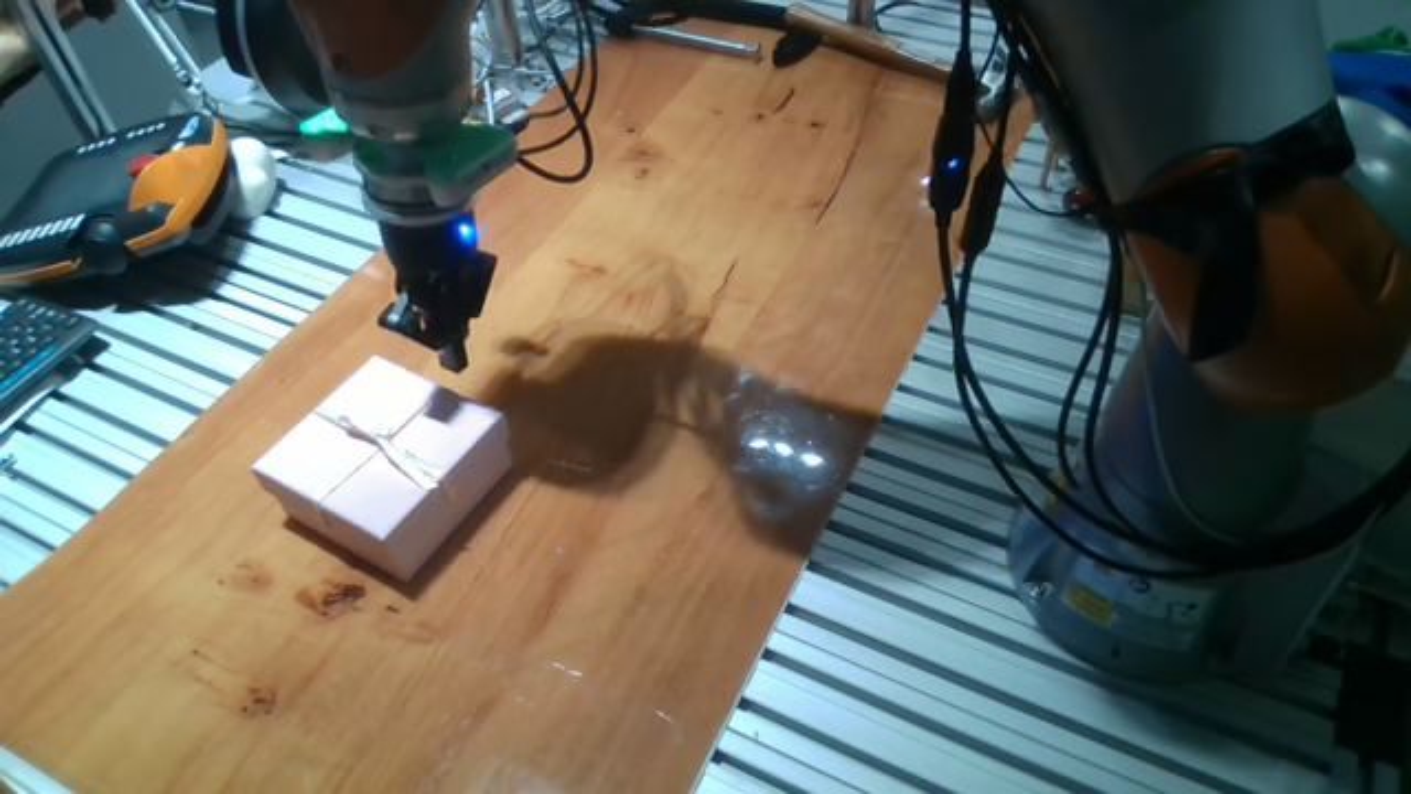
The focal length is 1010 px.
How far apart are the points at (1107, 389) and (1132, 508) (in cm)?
8.4
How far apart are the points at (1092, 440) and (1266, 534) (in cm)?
12.2
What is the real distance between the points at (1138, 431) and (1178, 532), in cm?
7.1
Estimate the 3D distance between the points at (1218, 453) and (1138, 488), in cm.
5.3
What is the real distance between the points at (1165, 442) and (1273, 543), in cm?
9.7
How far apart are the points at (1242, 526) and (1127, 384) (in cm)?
11.5
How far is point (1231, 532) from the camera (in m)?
0.657
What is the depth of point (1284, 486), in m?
0.649
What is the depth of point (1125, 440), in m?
0.683
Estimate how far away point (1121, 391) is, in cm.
69.5
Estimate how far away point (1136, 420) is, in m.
0.680
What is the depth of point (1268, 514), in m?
0.652
